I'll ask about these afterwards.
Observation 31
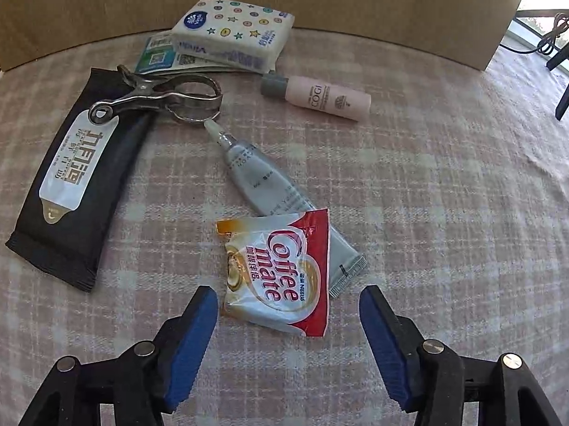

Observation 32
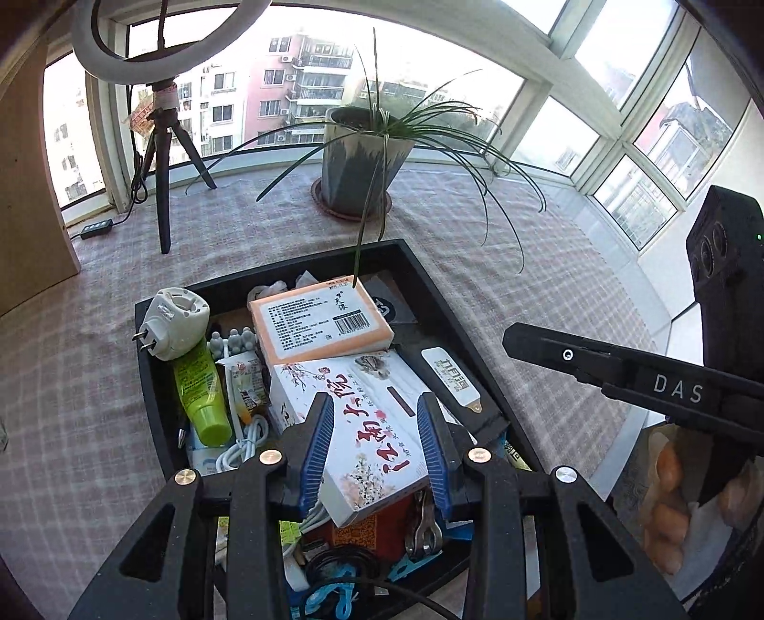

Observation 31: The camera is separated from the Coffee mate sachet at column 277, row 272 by 13.4 cm.
